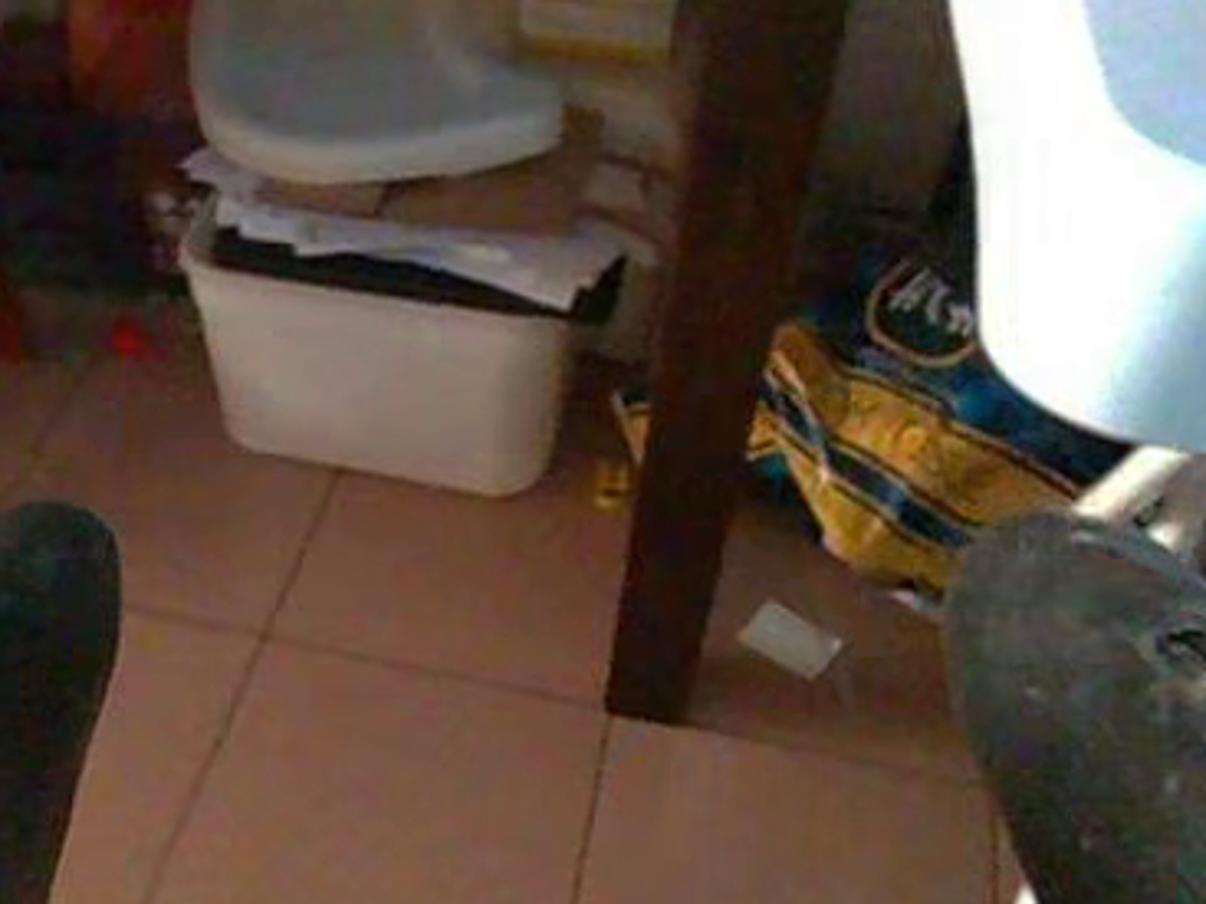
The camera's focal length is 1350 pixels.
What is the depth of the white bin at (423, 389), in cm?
108.7
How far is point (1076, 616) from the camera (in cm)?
8.7
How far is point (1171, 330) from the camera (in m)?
0.194
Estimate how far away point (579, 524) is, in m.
1.116
